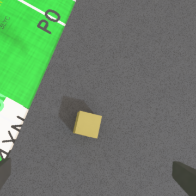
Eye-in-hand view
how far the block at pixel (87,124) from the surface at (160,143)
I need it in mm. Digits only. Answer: 110
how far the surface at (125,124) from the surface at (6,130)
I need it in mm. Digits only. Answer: 156
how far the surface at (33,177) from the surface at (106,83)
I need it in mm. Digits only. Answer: 155
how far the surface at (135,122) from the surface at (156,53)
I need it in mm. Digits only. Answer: 104
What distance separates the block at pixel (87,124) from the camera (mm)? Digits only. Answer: 263
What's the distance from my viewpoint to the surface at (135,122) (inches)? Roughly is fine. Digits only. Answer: 12
